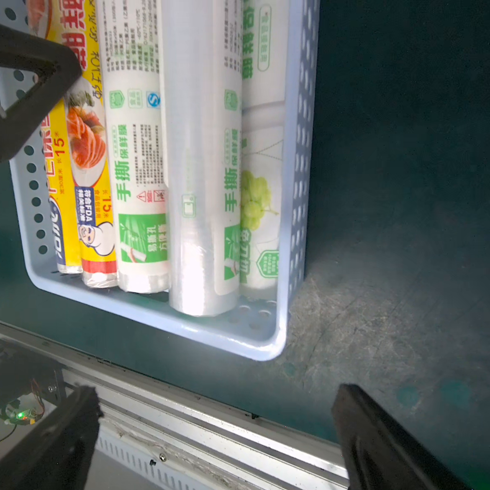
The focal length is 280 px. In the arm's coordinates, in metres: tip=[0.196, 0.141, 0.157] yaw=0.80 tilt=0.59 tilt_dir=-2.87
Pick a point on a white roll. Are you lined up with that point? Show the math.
White roll: pixel (201, 26)
Going straight down, the gripper lands at: (279, 329)
Gap right in the image ≈ -0.045 m
Gap up in the image ≈ 0.144 m
Image right, in the arm's axes = (cos(yaw), sin(yaw)) = (cos(0.80), sin(0.80)) = (0.697, 0.717)
Image up, in the arm's axes = (-sin(yaw), cos(yaw)) = (-0.717, 0.697)
Move = gap right × image right + gap up × image up = -0.045 × (0.697, 0.717) + 0.144 × (-0.717, 0.697) = (-0.135, 0.068) m
Goal = tip + move = (0.196, 0.141) + (-0.135, 0.068) = (0.061, 0.209) m
Length of the move = √((-0.135)² + 0.068²) = 0.151 m
Lined up (within 0.02 m)? 0.151 ≥ 0.02, so no
